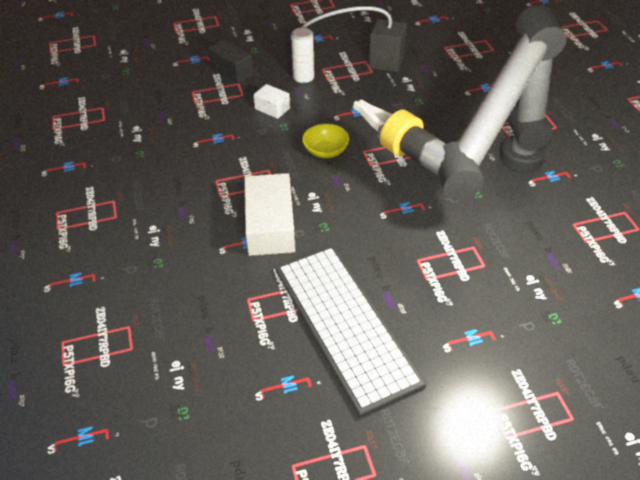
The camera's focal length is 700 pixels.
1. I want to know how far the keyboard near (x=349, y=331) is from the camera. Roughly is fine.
Approximately 127 centimetres.
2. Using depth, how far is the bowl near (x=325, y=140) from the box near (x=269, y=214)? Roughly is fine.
Just about 33 centimetres.
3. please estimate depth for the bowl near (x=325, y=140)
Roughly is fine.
The depth is 166 centimetres.
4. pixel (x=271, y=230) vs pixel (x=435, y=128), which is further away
Probably pixel (x=435, y=128).
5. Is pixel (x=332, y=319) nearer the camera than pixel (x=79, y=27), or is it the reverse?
Pixel (x=332, y=319) is closer to the camera.
